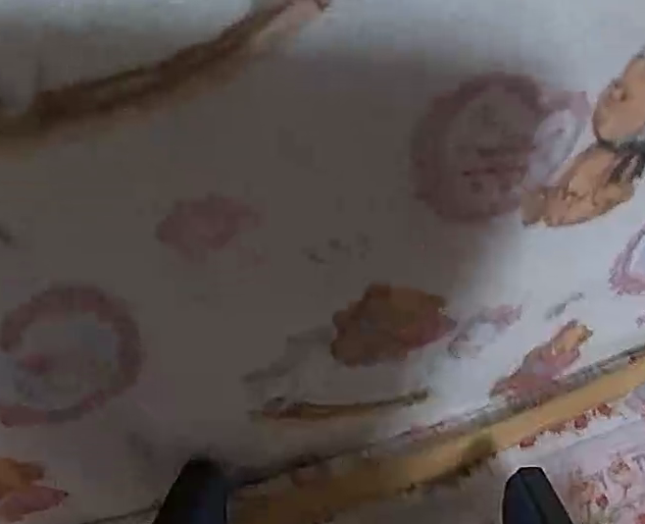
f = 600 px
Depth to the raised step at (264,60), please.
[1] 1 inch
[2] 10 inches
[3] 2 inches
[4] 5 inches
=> 3
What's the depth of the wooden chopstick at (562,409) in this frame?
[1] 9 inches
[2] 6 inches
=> 2
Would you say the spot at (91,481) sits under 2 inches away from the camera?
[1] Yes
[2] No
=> 2
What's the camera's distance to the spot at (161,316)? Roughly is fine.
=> 3 inches
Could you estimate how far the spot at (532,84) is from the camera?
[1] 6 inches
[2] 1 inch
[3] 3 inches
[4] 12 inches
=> 3
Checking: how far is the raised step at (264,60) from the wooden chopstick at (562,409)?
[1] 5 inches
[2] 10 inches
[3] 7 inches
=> 1
